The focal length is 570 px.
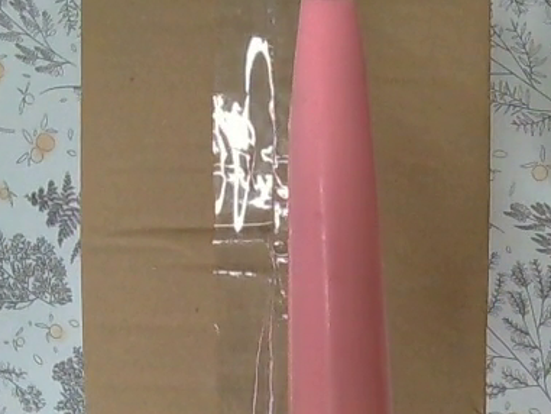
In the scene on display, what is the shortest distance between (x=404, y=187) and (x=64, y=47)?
28.7 centimetres

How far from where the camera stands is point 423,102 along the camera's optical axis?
0.579ft

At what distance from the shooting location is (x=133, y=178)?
19.2 centimetres

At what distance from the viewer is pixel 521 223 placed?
12.72 inches

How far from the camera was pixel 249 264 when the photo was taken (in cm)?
18.4

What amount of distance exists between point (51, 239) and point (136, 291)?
213 mm

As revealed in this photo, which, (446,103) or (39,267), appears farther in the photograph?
(39,267)

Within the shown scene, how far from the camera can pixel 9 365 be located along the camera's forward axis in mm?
381

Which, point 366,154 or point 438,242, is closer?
point 366,154

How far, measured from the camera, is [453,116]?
175 mm

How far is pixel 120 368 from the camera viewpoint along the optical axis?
190 mm

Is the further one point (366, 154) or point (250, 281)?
point (250, 281)

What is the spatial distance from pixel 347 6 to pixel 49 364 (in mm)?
363

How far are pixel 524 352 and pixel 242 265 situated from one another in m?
0.219

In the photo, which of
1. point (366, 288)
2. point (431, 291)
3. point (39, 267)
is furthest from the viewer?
point (39, 267)

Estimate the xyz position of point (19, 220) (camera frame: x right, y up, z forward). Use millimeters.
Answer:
(-166, -9, 383)

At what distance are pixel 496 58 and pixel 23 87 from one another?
29.9cm

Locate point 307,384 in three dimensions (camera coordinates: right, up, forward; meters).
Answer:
(0.004, -0.020, 0.063)

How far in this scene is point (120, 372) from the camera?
19.0 cm

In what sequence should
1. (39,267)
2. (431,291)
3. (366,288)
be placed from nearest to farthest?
(366,288) → (431,291) → (39,267)

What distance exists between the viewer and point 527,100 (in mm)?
326

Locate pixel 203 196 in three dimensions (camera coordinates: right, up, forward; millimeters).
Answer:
(-23, 3, 188)

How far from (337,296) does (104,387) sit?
15.1 centimetres
